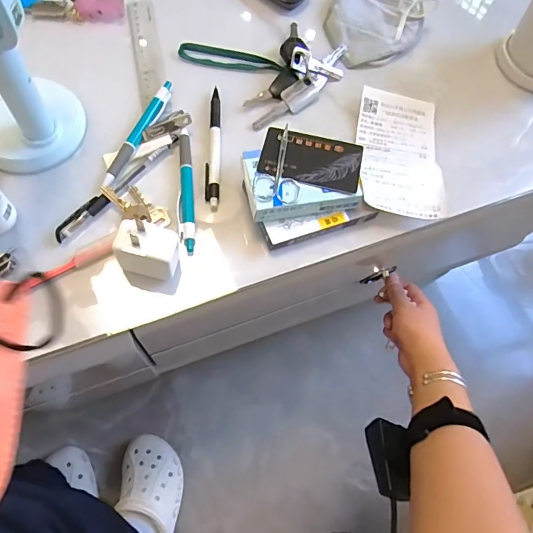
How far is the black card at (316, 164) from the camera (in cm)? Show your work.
Edge pixels: (261, 148), (360, 171)
True span parallel to the image plane ≈ 8.7 cm
Span in pixels = sqrt((360 - 261)^2 + (171 - 148)^2) = 102 px
Focal length ≈ 420 px
Distance = focal length * true span / span in pixels = 420 * 8.7 / 102 = 35.8 cm
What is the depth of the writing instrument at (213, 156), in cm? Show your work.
Edge pixels: (216, 86), (211, 209)
True span parallel to the image plane ≈ 11.8 cm
Span in pixels = sqrt((216 - 211)^2 + (209 - 86)^2) = 123 px
Distance = focal length * true span / span in pixels = 420 * 11.8 / 123 = 40.3 cm
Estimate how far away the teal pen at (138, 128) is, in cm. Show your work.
Edge pixels: (171, 82), (104, 186)
True span parallel to the image plane ≈ 11.8 cm
Span in pixels = sqrt((171 - 104)^2 + (186 - 82)^2) = 124 px
Distance = focal length * true span / span in pixels = 420 * 11.8 / 124 = 40.0 cm
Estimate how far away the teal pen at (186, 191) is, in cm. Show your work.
Edge pixels: (183, 128), (188, 255)
True span parallel to the image plane ≈ 11.6 cm
Span in pixels = sqrt((188 - 183)^2 + (255 - 128)^2) = 127 px
Distance = focal length * true span / span in pixels = 420 * 11.6 / 127 = 38.4 cm
